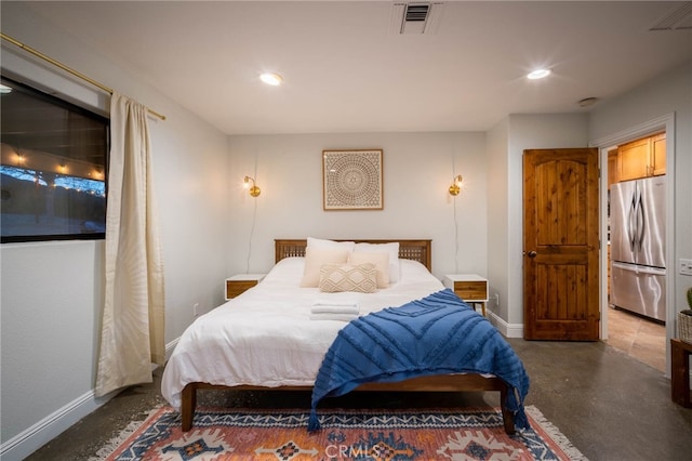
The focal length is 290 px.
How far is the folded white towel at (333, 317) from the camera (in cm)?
190.8
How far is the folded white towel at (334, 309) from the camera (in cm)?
192.4
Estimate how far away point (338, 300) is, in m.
2.143
